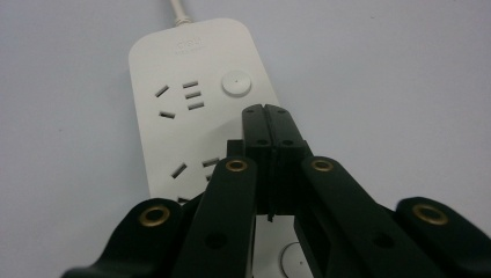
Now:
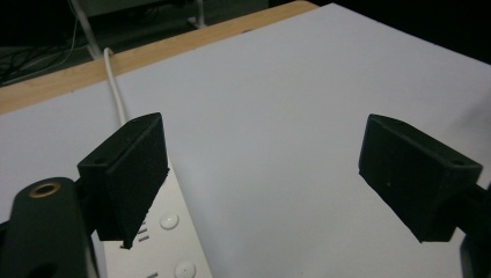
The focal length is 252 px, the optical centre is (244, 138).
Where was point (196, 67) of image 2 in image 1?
out of view
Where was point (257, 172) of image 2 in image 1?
[386, 87]
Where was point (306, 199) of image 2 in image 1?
[474, 143]
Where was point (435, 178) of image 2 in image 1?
on the gripper
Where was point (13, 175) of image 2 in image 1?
[10, 56]
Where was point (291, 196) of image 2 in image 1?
[447, 134]
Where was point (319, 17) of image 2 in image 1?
out of view
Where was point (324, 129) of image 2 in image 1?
out of view
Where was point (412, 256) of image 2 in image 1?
out of view
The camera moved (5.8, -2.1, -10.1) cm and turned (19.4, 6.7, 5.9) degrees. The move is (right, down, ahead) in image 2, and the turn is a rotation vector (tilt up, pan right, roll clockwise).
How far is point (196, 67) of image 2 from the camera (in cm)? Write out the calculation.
Same point in image 1: out of view, so can't triangulate
Depth by eye ≈ 41.9 cm
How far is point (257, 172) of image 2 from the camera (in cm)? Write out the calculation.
Same point in image 1: (386, 87)
Lens distortion: small
Without the rotation = (386, 87) rotated by (-19.4, -6.7, -5.9) degrees = (346, 162)
Parallax in x = 346 − 257 = 89 px
Pixels from centre = 346 − 244 = 102 px
Depth = (focal length × move right − pixels from centre × move ahead) / parallax = (252 × 5.8 − 102 × (-10.1)) / 89 = (1461.6 − (-1030.2)) / 89 = 2491.8 / 89 = 28.0 cm
